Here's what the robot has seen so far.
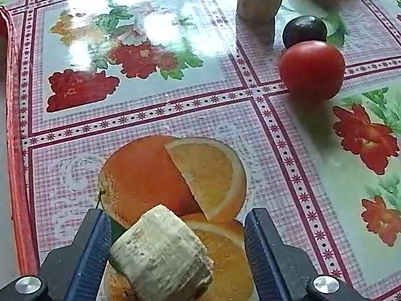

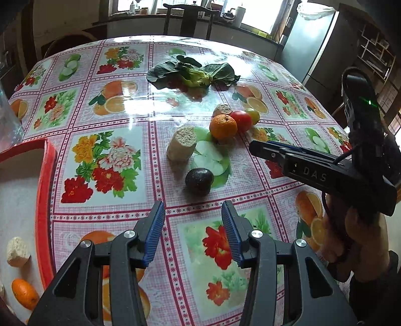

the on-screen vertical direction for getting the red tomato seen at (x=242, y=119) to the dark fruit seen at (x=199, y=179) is down
